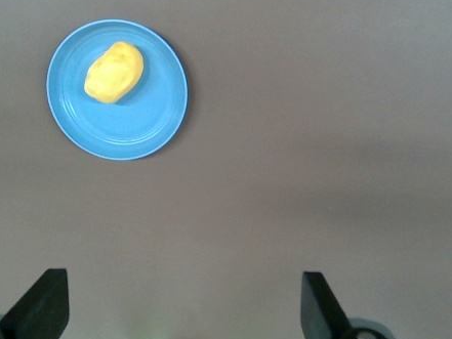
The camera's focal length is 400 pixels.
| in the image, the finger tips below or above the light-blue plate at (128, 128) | below |
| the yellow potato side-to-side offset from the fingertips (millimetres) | 121 to the left |
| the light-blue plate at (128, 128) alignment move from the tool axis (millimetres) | 113 to the left, then 19 up |
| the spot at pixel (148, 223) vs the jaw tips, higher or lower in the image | higher |
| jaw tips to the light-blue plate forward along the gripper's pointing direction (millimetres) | 433 |
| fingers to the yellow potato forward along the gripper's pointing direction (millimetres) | 378 |
